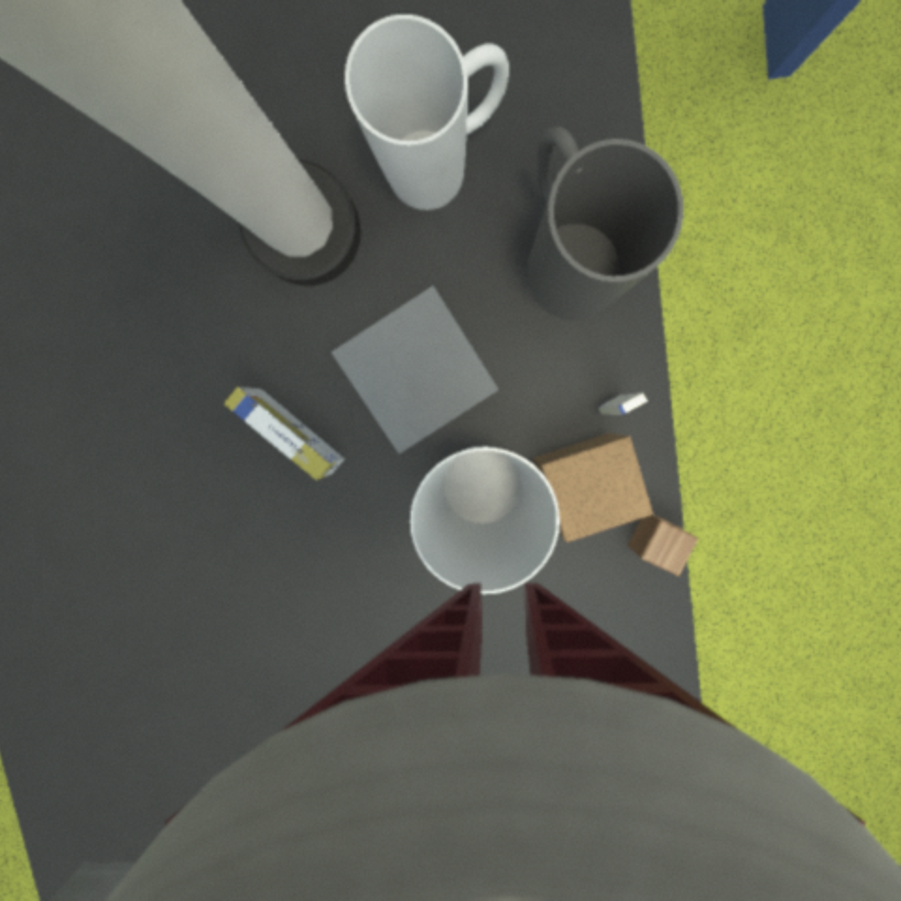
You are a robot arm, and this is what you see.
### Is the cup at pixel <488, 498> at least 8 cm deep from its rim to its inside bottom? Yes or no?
Yes

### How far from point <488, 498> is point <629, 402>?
About 14 cm

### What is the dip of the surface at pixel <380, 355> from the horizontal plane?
About 0 deg

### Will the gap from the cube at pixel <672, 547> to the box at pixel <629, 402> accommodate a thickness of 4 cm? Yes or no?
Yes

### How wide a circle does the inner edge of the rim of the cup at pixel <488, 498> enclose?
About 8 cm

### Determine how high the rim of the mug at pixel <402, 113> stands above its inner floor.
About 9 cm

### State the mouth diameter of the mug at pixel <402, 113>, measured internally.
About 7 cm

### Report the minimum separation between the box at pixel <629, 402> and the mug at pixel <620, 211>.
About 7 cm

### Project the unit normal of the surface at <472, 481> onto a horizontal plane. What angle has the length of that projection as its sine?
About 0 deg

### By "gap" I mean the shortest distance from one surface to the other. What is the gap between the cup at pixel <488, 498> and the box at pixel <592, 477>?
About 1 cm

